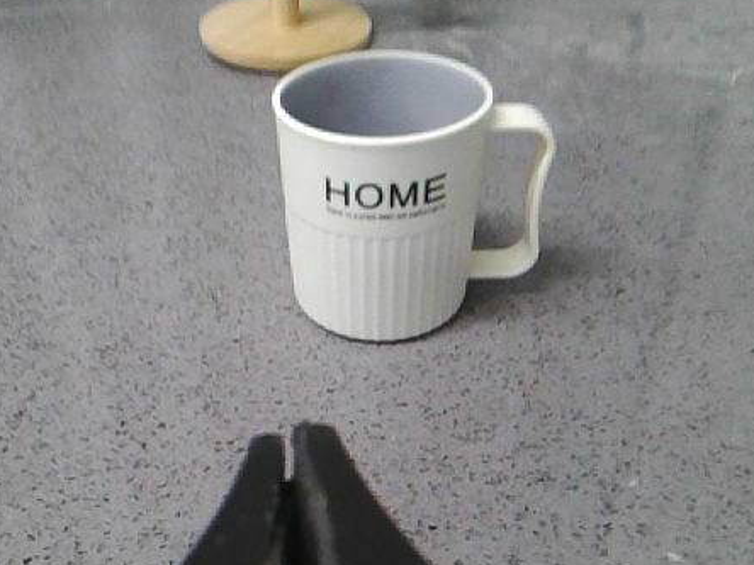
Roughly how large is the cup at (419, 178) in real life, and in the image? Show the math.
True span ≈ 11.5 cm
Opposite edges: (405, 51), (436, 326)
Span in pixels = √((436 - 405)² + (326 - 51)²) = 277 px
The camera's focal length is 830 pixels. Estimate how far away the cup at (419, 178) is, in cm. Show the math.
Depth = focal length × true span / span in pixels = 830 × 11.5 / 277 = 34.5 cm
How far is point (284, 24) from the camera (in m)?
0.607
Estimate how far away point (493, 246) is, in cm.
39.9
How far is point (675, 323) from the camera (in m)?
0.348
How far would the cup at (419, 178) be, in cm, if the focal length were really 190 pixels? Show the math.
Depth = focal length × true span / span in pixels = 190 × 11.5 / 277 = 7.9 cm
